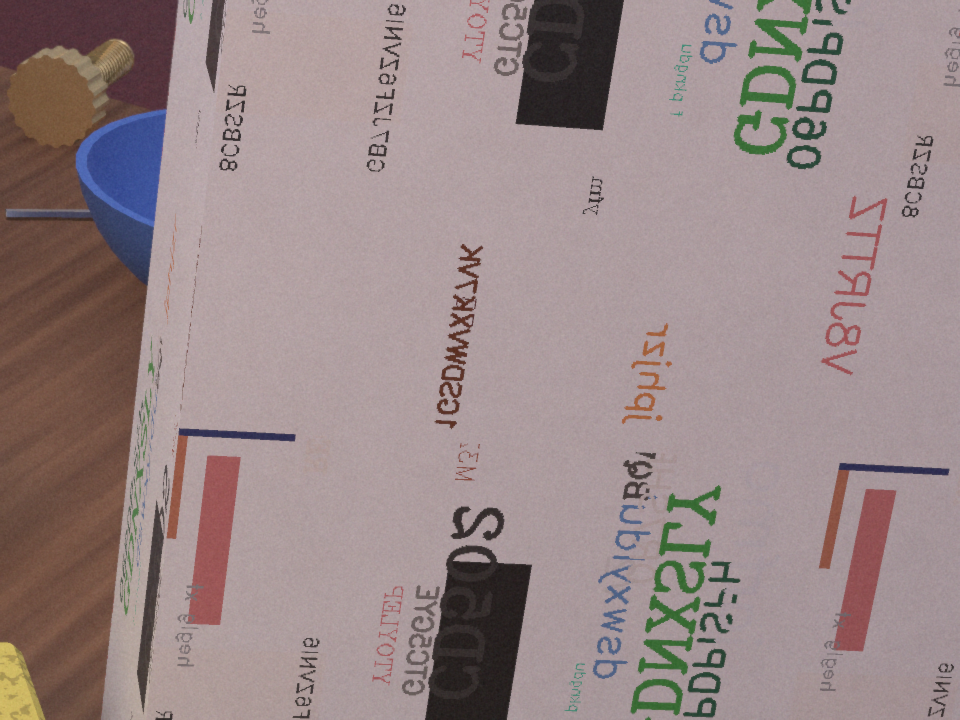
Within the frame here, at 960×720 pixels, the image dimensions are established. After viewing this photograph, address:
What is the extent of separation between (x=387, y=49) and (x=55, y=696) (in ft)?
0.69

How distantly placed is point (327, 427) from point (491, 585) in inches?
1.82

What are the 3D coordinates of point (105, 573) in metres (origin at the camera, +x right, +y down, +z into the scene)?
(-0.086, 0.049, 0.798)

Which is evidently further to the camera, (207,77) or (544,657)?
(544,657)

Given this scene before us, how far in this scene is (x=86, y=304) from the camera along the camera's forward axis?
93.5 cm

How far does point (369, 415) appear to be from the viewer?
24.55 inches

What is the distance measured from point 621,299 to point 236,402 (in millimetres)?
71

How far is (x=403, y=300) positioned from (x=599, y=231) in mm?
37

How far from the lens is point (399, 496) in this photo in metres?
0.63

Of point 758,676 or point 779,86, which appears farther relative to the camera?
point 758,676

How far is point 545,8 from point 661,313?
0.06 metres

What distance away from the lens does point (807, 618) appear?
65.7 centimetres

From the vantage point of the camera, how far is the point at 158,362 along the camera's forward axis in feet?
2.15

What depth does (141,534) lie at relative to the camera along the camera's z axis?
0.67 meters

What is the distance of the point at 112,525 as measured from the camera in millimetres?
820

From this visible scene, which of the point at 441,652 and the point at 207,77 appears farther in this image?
the point at 441,652

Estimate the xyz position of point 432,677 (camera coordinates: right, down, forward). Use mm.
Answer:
(-9, 59, 649)

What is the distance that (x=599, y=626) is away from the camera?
650 mm

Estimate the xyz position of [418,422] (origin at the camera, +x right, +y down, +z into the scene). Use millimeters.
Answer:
(-11, 11, 626)

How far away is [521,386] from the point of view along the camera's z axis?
2.054ft

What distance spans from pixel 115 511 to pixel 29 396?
6.4 cm
